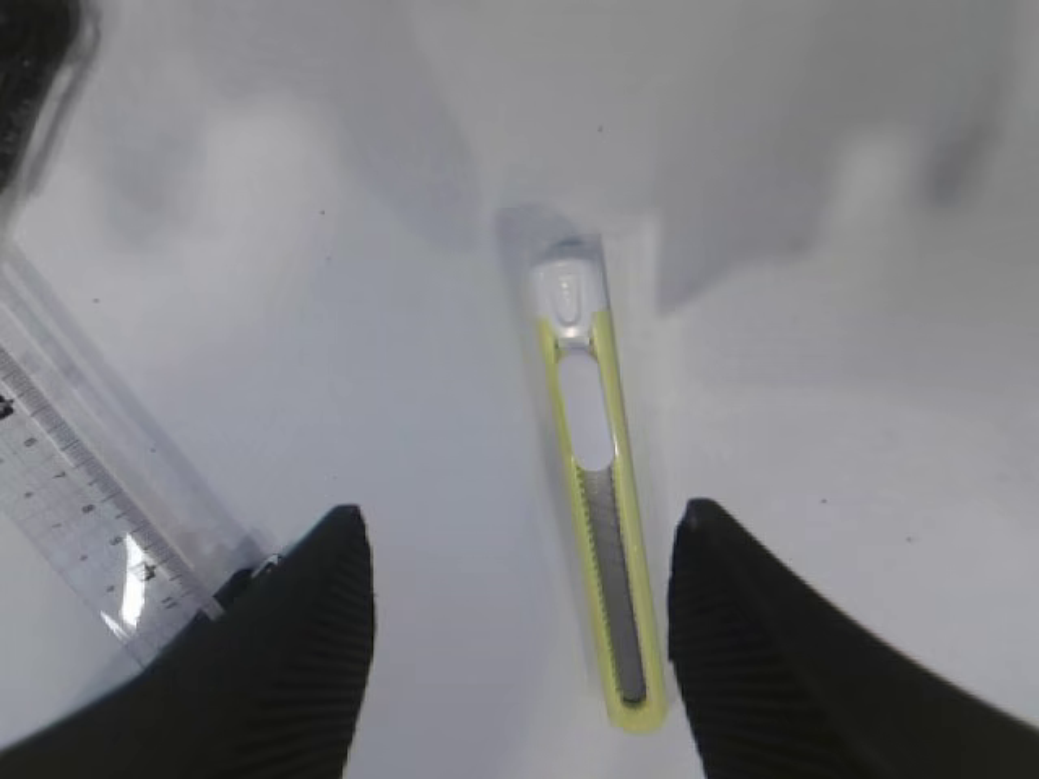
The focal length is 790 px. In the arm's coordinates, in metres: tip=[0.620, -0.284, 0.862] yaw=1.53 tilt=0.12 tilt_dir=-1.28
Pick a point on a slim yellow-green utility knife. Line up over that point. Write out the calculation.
Slim yellow-green utility knife: at (572, 301)
Where the gripper would land: (538, 370)
Error right in the picture: about 0.006 m
Error up in the picture: about 0.016 m
Picture right, in the arm's axes = (cos(yaw), sin(yaw)) = (cos(1.53), sin(1.53)) = (0.041, 0.999)
Picture up, in the arm's axes = (-sin(yaw), cos(yaw)) = (-0.999, 0.041)
Move = error right * picture right + error up * picture up = 0.006 * (0.041, 0.999) + 0.016 * (-0.999, 0.041) = (-0.016, 0.007) m
Target = tip + move = (0.620, -0.284) + (-0.016, 0.007) = (0.604, -0.277) m
Length of the move = sqrt((-0.016)^2 + 0.007^2) = 0.017 m
Lined up to begin with (within 0.02 m)? 0.017 < 0.02, so yes
